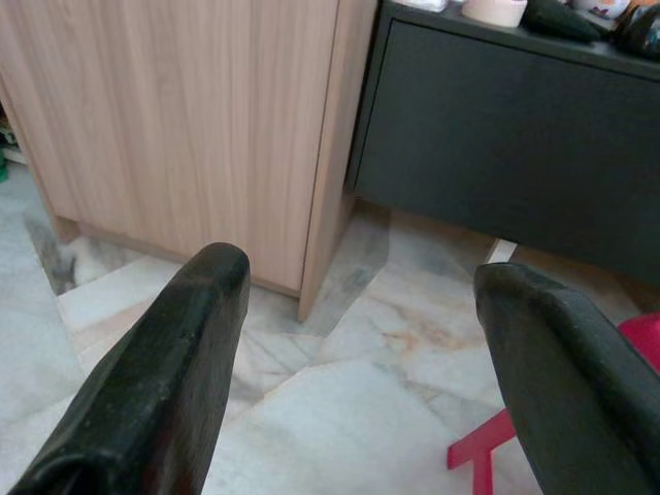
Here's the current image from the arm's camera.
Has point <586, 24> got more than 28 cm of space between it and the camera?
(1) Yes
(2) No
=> 1
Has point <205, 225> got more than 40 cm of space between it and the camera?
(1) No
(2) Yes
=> 2
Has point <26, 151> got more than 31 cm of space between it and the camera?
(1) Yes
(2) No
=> 1
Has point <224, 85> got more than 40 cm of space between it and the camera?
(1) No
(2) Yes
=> 2
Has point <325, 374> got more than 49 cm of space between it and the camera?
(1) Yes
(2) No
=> 1
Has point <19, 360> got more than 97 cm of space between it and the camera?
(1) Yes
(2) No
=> 2
